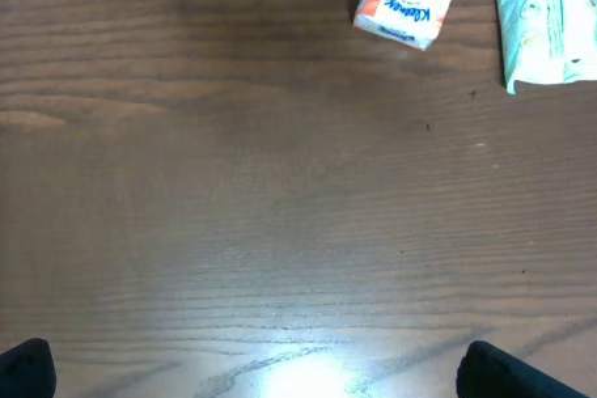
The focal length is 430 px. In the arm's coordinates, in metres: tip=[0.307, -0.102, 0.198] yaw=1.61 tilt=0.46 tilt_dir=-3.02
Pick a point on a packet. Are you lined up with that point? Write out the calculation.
Packet: at (562, 42)
Going straight down, the gripper lands at: (263, 262)
Offset right in the picture ≈ 0.191 m
Offset up in the picture ≈ 0.148 m
Picture right, in the arm's axes = (cos(yaw), sin(yaw)) = (cos(1.61), sin(1.61)) = (-0.039, 0.999)
Picture up, in the arm's axes = (-sin(yaw), cos(yaw)) = (-0.999, -0.039)
Move = offset right × picture right + offset up × picture up = 0.191 × (-0.039, 0.999) + 0.148 × (-0.999, -0.039) = (-0.155, 0.185) m
New position = tip + move = (0.307, -0.102) + (-0.155, 0.185) = (0.152, 0.083) m
Length of the move = √((-0.155)² + 0.185²) = 0.241 m
Lined up (within 0.02 m)? 0.241 ≥ 0.02, so no
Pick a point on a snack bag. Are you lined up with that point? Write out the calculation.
Snack bag: at (402, 8)
Going straight down, the gripper lands at: (263, 262)
Offset right in the picture ≈ 0.087 m
Offset up in the picture ≈ 0.166 m
Picture right, in the arm's axes = (cos(yaw), sin(yaw)) = (cos(1.61), sin(1.61)) = (-0.039, 0.999)
Picture up, in the arm's axes = (-sin(yaw), cos(yaw)) = (-0.999, -0.039)
Move = offset right × picture right + offset up × picture up = 0.087 × (-0.039, 0.999) + 0.166 × (-0.999, -0.039) = (-0.169, 0.080) m
New position = tip + move = (0.307, -0.102) + (-0.169, 0.080) = (0.138, -0.022) m
Length of the move = √((-0.169)² + 0.080²) = 0.187 m
Lined up (within 0.02 m)? 0.187 ≥ 0.02, so no
